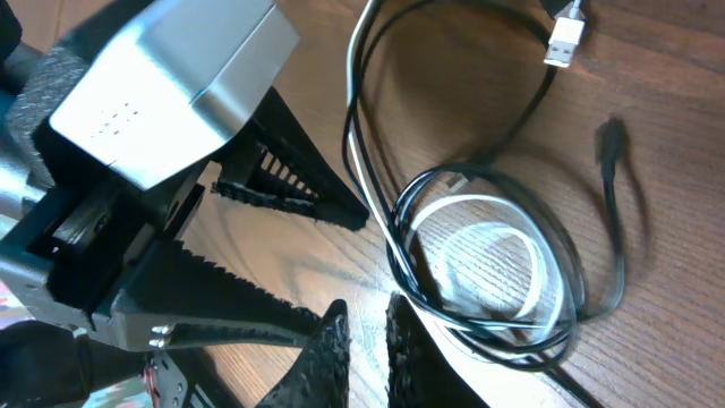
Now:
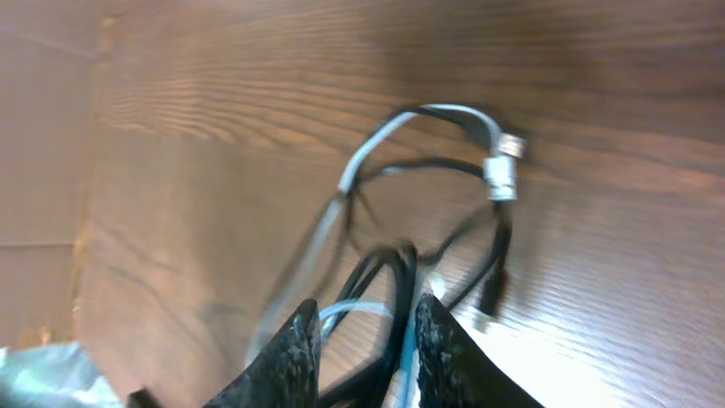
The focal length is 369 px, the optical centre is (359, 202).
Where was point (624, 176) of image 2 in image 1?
[658, 76]
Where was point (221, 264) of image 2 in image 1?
hidden
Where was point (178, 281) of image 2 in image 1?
hidden
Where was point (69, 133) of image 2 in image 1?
out of view
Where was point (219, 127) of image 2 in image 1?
out of view
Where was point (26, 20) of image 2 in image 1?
out of view
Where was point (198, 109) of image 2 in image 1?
out of view
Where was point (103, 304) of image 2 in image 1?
hidden
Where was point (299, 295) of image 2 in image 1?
hidden
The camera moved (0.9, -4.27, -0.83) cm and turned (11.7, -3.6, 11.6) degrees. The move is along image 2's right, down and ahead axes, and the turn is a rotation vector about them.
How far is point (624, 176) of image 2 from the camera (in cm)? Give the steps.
Same point in image 1: (658, 76)
Lens distortion: small
Corrected for the turn = (658, 76) rotated by (-11.7, 3.6, -11.6) degrees = (653, 93)
Shift in y = 93 − 176 = -83 px
Pixels from centre = 93 − 202 = -109 px
Depth = (focal length × move down − pixels from centre × move ahead) / shift = (369 × (-4.27) − (-109) × (-0.83)) / (-83) = (-1575.63 − 90.47) / (-83) = -1666.1 / (-83) = 20.1 cm
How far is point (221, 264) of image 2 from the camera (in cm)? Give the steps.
Same point in image 1: hidden, so can't triangulate
Depth ≈ 43.5 cm
